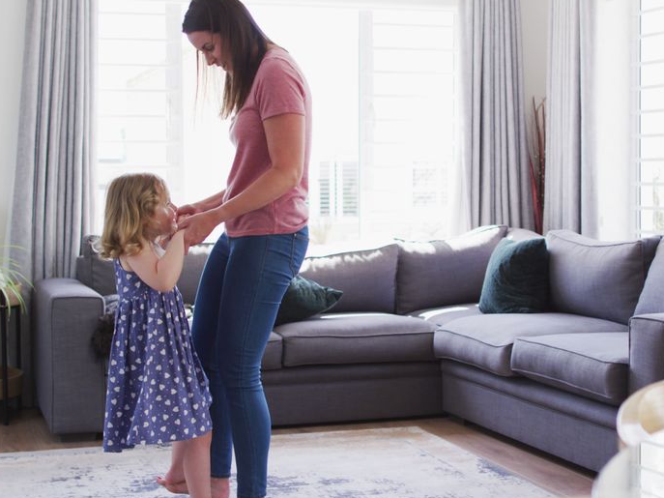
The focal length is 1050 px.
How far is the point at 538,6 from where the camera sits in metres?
6.08

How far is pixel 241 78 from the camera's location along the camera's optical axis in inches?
113

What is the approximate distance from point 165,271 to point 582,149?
324 cm

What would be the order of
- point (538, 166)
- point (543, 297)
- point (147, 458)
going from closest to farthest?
1. point (147, 458)
2. point (543, 297)
3. point (538, 166)

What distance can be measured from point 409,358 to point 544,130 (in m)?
2.01

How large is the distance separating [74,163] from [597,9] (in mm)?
2872

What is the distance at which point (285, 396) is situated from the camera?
4526 millimetres

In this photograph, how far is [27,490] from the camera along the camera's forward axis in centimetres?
357

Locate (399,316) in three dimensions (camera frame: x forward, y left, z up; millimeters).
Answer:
(4915, -318, -318)

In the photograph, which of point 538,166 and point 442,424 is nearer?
point 442,424

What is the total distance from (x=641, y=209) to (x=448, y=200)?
1.07 m

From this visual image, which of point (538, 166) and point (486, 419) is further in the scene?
point (538, 166)

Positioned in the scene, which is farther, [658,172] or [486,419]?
[658,172]

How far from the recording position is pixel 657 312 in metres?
3.99

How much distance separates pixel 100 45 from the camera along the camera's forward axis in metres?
5.44

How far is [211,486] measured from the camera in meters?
3.07

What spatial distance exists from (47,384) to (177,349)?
64.2 inches

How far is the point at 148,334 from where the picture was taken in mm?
2965

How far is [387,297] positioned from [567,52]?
1.73m

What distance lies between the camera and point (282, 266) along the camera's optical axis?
2.84m

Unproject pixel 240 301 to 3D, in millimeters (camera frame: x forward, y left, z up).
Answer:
(2801, 243, -139)

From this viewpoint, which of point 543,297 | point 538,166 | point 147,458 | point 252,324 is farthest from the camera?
point 538,166

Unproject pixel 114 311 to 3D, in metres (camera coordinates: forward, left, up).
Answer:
(4.37, 0.89, -0.26)
